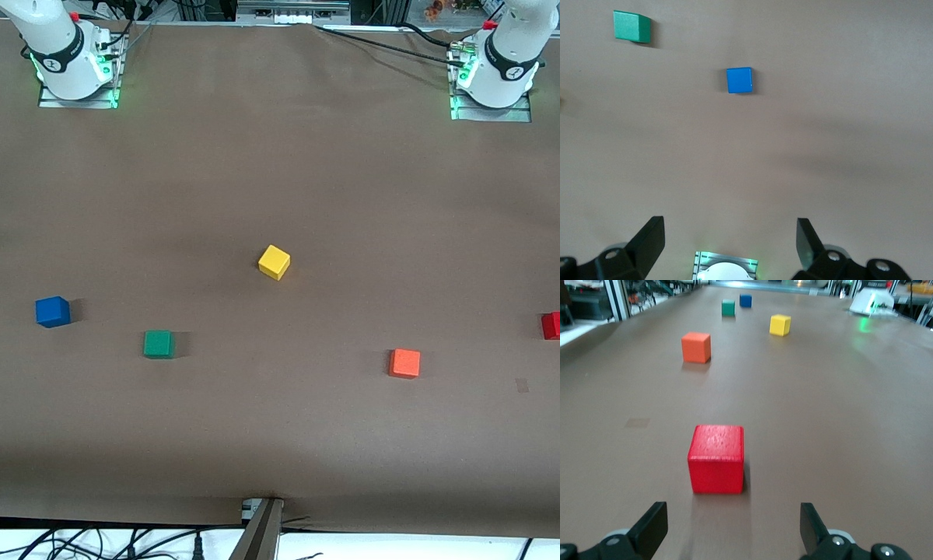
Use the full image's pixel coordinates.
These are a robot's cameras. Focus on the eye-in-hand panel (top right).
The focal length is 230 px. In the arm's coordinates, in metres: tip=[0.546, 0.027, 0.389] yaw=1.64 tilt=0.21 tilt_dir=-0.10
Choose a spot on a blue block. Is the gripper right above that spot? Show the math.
Blue block: at (739, 80)
Where the gripper would land: (747, 113)
Offset right in the image ≈ -0.013 m
Offset up in the image ≈ 0.078 m
Image right, in the arm's axes = (cos(yaw), sin(yaw)) = (cos(1.64), sin(1.64)) = (-0.069, 0.998)
Image up, in the arm's axes = (-sin(yaw), cos(yaw)) = (-0.998, -0.069)
Move = offset right * image right + offset up * image up = -0.013 * (-0.069, 0.998) + 0.078 * (-0.998, -0.069) = (-0.077, -0.018) m
Goal = tip + move = (0.546, 0.027) + (-0.077, -0.018) = (0.469, 0.009) m
Length of the move = sqrt((-0.077)^2 + (-0.018)^2) = 0.079 m
Lined up (within 0.02 m)? 0.079 >= 0.02, so no
